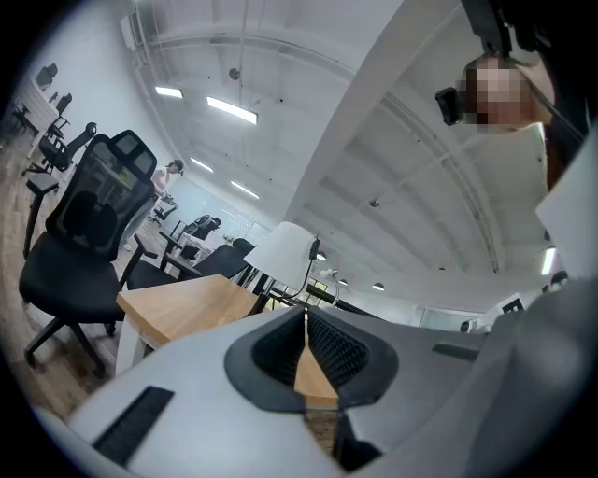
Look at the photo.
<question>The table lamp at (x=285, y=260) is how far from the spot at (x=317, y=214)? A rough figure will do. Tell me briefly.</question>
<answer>About 4.7 m apart.</answer>
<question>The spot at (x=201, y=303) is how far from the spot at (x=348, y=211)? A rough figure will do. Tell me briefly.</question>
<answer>About 4.2 m apart.</answer>
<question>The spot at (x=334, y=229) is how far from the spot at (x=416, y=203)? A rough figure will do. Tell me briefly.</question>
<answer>About 3.0 m apart.</answer>
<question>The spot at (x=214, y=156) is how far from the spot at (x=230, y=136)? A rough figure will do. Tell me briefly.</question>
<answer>About 1.8 m apart.</answer>
